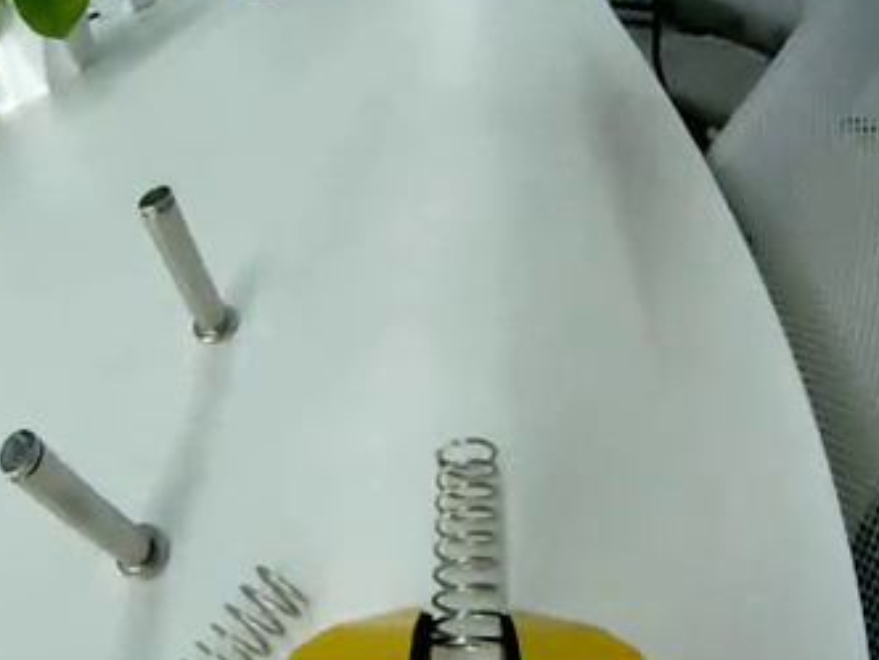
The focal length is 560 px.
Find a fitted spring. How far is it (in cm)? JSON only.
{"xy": [467, 600], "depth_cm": 12.9}
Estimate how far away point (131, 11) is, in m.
0.598
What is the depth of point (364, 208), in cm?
22.7
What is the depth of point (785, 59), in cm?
19.7
